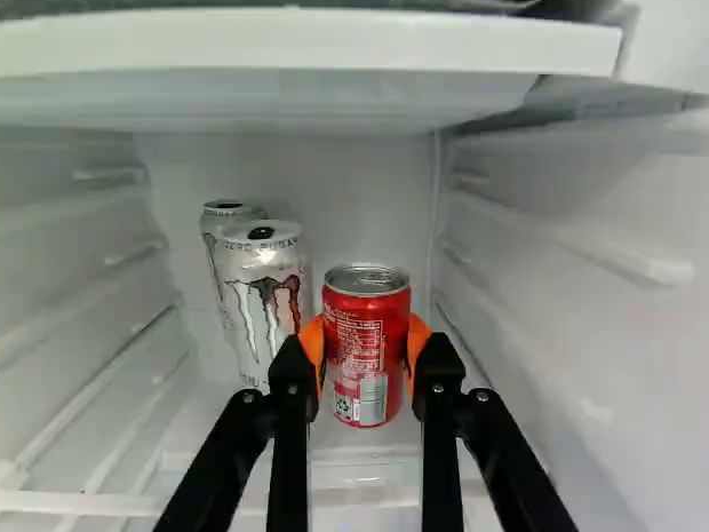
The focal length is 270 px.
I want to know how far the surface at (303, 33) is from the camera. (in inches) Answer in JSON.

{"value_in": 3.5}

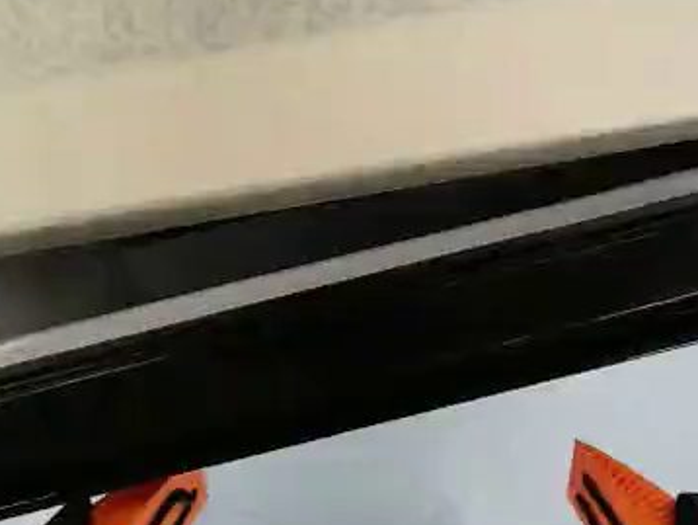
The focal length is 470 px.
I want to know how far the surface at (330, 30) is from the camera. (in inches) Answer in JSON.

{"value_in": 4.4}

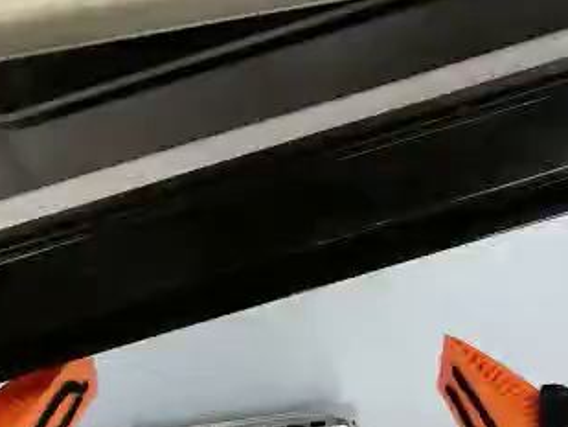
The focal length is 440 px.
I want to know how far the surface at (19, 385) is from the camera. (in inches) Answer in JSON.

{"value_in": 5.3}

